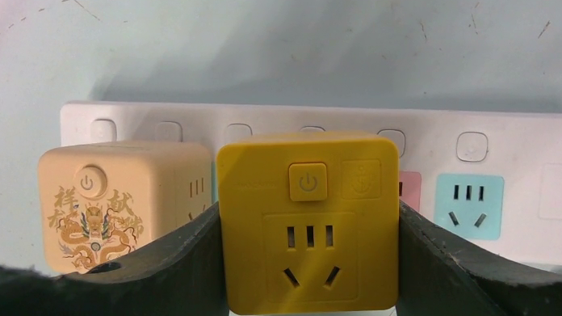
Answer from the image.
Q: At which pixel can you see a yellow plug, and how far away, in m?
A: (307, 187), 0.109 metres
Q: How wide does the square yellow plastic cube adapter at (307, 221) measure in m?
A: 0.057 metres
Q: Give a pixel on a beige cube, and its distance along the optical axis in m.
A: (121, 203), 0.142 metres
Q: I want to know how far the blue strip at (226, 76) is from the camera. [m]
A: This photo doesn't show any blue strip.
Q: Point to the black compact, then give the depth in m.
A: I can't tell, because I don't see any black compact.
